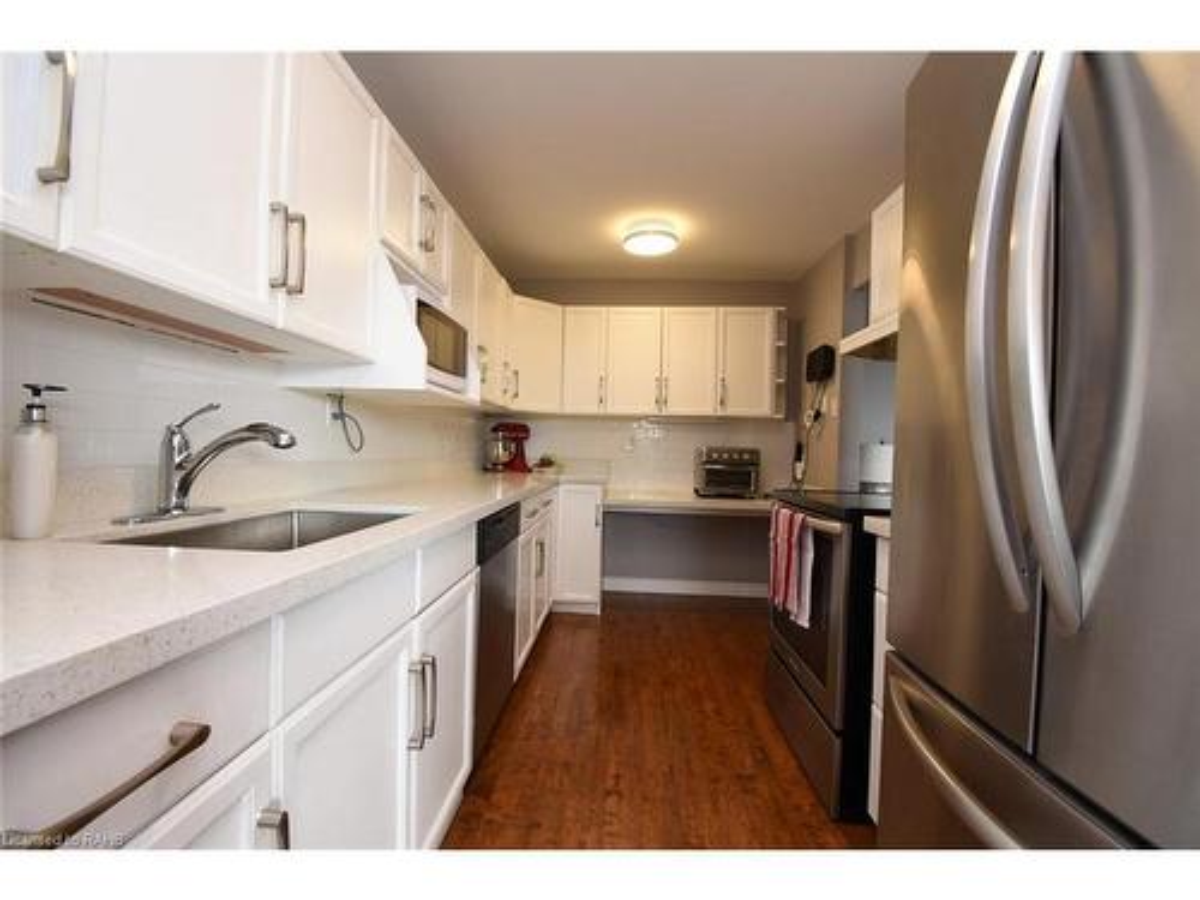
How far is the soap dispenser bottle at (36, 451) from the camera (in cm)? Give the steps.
Edge pixels: (41, 383), (26, 539)
True size ≈ 25.9 cm
Size in pixels = √((41 - 26)² + (539 - 383)²) = 157 px
Focal length ≈ 530 px
Distance from the camera = focal length · true size / size in pixels = 530 · 25.9 / 157 = 87.4 cm
